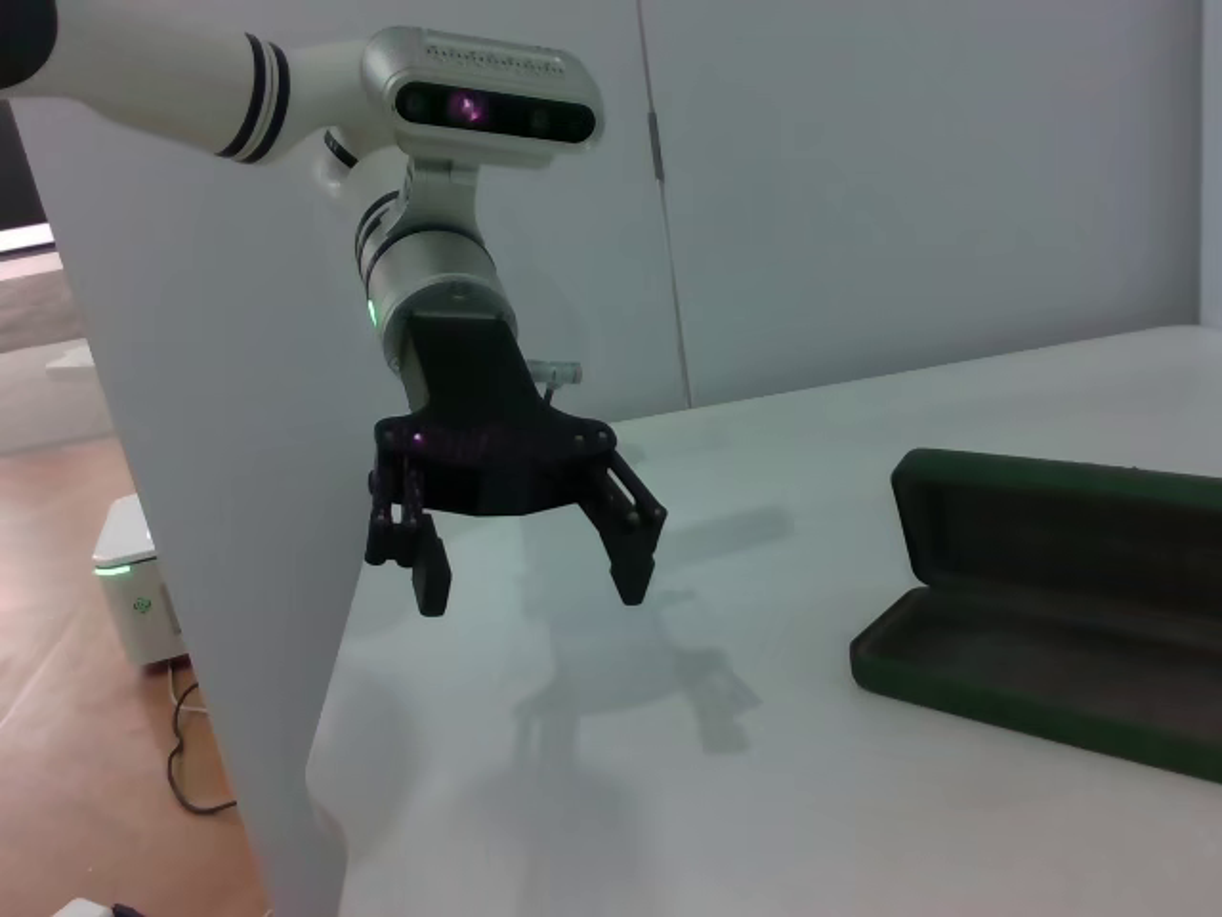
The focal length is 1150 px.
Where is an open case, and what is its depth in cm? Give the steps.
Location: (1051, 619)
Opposite edges: (1033, 733), (1062, 464)
Size in pixels = √((1062 − 1033)² + (733 − 464)²) = 271 px
Actual size ≈ 10.4 cm
Depth = focal length × actual size / size in pixels = 1150 × 10.4 / 271 = 44.1 cm
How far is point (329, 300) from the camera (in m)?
0.722
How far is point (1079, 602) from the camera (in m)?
0.458
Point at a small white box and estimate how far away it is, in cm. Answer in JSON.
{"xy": [140, 602], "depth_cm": 218.3}
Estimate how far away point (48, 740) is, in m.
2.047
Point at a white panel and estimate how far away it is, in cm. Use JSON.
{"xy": [212, 575], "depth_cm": 77.1}
